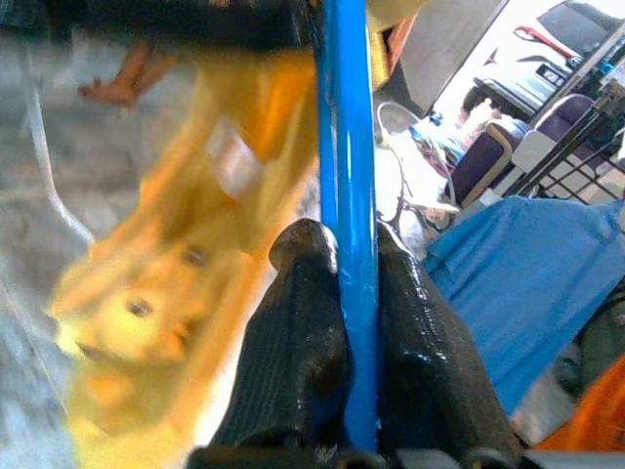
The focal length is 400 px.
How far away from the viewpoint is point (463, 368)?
0.192ft

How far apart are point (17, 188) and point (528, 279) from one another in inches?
49.45

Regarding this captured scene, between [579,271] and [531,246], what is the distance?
5.56 inches

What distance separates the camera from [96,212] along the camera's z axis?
1112mm

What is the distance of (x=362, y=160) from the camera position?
0.074 meters

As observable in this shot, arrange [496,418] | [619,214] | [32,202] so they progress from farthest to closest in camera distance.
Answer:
[32,202] > [619,214] > [496,418]

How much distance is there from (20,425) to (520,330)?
972 millimetres

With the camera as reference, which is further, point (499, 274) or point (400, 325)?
point (499, 274)

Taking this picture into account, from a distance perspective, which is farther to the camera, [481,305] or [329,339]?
[481,305]

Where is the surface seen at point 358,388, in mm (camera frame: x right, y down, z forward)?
(8, 26, 66)

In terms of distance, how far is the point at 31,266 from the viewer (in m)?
0.930

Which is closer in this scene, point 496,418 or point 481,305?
point 496,418

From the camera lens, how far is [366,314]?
67mm

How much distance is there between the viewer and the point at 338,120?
7.9 centimetres

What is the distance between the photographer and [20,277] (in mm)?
905

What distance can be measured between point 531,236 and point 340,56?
68.9 cm

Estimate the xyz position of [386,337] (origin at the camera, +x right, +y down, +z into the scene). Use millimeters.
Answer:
(12, 17, 63)

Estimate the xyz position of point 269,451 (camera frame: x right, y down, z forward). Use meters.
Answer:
(-0.007, 0.035, 0.063)

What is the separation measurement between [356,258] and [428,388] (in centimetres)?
2.3

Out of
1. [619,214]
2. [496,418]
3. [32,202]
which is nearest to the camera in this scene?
[496,418]

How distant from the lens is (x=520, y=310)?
0.762 m

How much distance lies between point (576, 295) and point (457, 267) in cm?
28.3

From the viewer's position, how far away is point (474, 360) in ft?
0.198
